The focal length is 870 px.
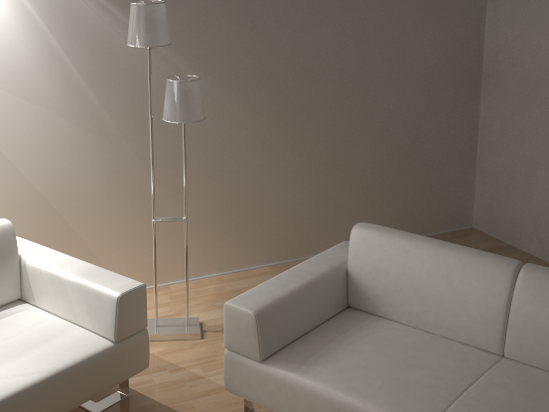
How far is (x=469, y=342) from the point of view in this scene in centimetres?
354

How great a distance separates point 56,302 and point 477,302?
172 cm

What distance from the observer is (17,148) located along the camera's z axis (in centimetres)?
433

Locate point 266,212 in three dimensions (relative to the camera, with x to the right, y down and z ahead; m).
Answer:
(-0.05, 0.04, 5.17)

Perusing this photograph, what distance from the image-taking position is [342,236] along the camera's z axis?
5481mm

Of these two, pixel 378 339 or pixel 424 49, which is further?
pixel 424 49

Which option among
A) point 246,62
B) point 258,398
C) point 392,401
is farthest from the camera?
point 246,62

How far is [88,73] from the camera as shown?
4.40 meters

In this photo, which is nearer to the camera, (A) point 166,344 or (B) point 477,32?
(A) point 166,344

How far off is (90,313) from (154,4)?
1.39 meters

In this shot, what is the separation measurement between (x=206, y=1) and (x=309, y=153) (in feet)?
3.73

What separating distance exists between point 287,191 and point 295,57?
0.80 metres

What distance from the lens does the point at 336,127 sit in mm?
5224

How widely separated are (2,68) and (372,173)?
2379mm

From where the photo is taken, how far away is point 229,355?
11.5 ft

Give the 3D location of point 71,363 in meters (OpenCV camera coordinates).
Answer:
(-0.78, 0.61, 3.36)

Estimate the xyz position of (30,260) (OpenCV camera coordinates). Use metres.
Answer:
(-1.08, 0.24, 3.81)

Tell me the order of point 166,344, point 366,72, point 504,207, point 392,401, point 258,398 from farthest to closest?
point 504,207, point 366,72, point 166,344, point 258,398, point 392,401

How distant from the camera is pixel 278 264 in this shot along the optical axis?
530 centimetres

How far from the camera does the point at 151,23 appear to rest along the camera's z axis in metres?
3.84

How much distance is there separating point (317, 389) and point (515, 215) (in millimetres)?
2751

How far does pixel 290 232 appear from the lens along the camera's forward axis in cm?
529

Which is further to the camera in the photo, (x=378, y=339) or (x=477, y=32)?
(x=477, y=32)
